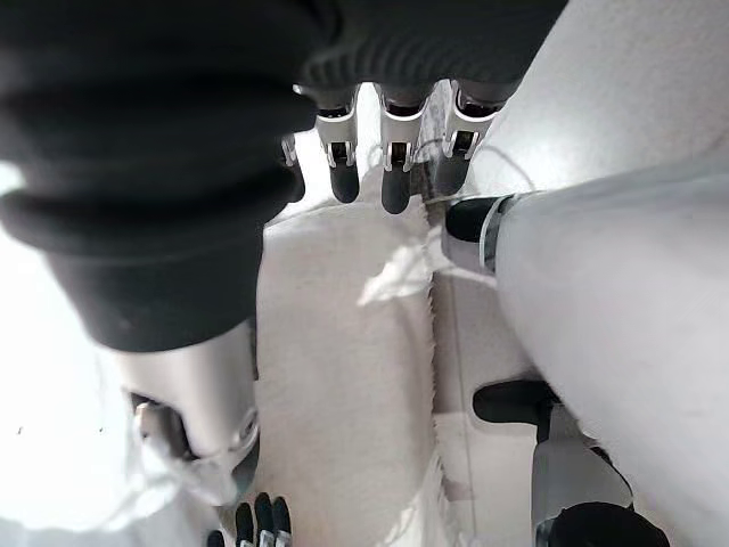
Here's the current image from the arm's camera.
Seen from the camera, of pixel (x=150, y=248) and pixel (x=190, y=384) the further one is pixel (x=190, y=384).
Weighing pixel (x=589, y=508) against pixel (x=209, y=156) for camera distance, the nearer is pixel (x=209, y=156).
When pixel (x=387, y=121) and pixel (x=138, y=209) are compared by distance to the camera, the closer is pixel (x=138, y=209).
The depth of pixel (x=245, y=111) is 6 centimetres.
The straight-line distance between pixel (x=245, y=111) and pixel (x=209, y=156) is 1 centimetre.
